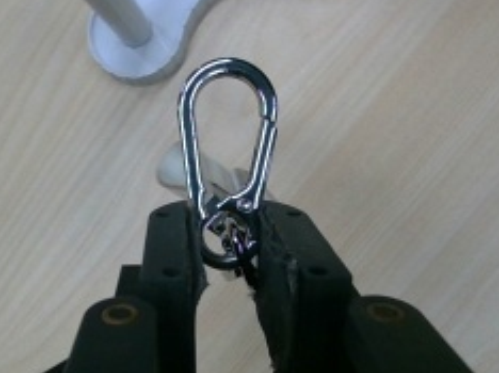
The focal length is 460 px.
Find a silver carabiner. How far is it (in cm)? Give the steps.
Pixel: (233, 209)
Edge pixels: (184, 163), (269, 163)
Apparent size = 269 − 184 = 85 px
True size ≈ 2.0 cm
Depth = focal length × true size / apparent size = 460 × 2.0 / 85 = 10.8 cm
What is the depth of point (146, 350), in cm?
6.4
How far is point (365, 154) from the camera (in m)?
0.262
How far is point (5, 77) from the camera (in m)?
0.302
